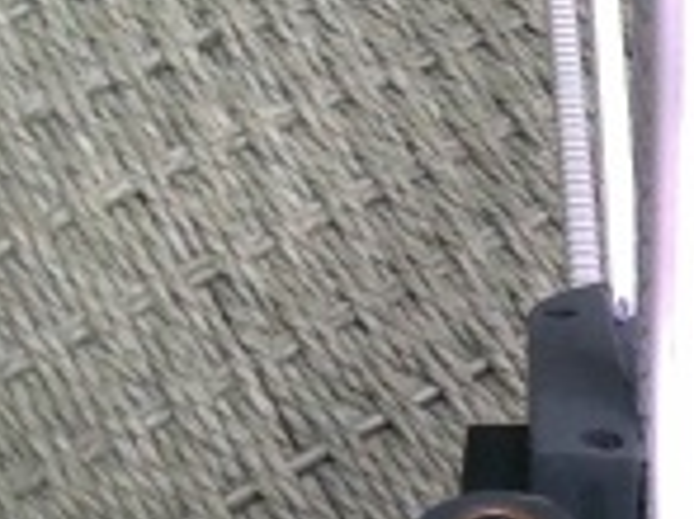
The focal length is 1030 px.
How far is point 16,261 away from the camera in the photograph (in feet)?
0.752

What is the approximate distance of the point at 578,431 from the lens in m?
0.086

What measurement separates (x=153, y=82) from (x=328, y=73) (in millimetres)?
39

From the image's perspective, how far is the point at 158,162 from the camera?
0.781 ft

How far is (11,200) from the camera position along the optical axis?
0.235m

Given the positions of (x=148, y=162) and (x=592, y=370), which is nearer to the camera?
(x=592, y=370)

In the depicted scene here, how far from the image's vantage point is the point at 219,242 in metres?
0.228

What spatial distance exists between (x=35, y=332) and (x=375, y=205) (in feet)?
0.242

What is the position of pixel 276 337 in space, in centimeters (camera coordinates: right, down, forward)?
(-1.4, 1.6, 21.9)

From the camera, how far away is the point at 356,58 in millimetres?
251

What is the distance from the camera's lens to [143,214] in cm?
23.4

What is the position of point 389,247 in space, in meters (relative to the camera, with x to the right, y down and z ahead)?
(0.010, -0.002, 0.227)

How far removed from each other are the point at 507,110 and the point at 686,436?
0.561 ft

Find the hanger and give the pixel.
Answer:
(677, 96)

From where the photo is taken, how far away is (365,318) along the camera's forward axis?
219mm

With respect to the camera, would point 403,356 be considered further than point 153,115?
No

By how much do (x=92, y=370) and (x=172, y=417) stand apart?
1.9 centimetres
